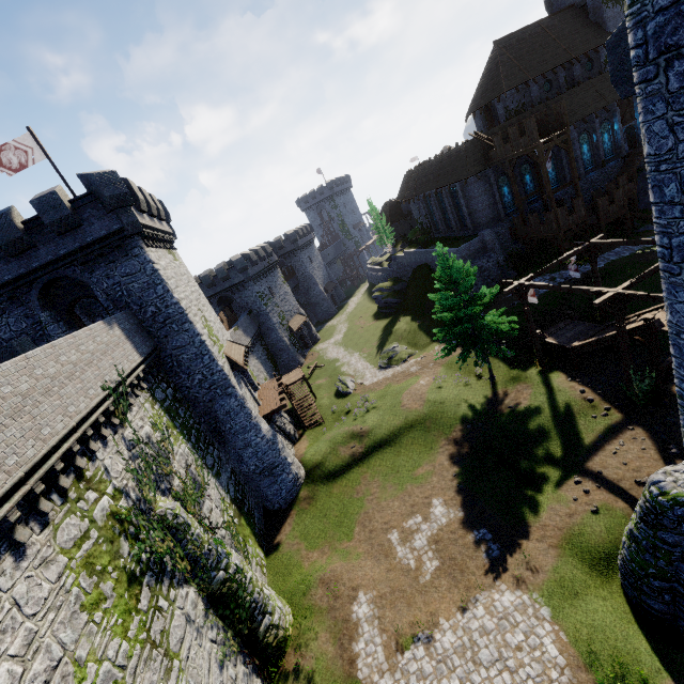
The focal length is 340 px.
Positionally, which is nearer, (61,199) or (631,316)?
(61,199)

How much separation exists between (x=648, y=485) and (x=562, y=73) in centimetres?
4730

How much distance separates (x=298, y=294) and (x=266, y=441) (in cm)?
4393

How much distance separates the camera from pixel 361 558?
18.0m

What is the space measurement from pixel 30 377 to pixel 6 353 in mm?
8901

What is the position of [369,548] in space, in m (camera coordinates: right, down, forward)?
(1.47, 11.15, 18.44)

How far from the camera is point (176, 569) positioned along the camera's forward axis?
41.7ft

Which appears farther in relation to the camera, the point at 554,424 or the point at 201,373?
the point at 201,373

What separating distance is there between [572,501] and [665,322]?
993cm

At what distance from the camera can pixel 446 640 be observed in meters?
13.1

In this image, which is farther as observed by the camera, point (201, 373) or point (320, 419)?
point (320, 419)

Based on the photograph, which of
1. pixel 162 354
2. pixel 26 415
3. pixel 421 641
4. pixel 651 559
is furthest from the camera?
pixel 162 354

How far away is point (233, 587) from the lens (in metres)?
14.2

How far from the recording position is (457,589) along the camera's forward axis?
1473cm

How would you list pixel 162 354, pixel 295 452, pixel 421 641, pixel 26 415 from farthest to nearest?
pixel 295 452
pixel 162 354
pixel 421 641
pixel 26 415

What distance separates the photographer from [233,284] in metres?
45.1

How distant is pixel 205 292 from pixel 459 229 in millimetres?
33895

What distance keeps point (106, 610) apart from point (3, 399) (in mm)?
6278

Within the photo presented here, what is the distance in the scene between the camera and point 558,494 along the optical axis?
16.4 m

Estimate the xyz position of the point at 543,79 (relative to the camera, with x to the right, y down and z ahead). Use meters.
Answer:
(22.53, -29.34, 38.25)

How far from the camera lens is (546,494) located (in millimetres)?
16828

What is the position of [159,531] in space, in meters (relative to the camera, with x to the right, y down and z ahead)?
(-6.55, 6.82, 12.29)

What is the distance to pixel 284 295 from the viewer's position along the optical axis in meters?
52.5
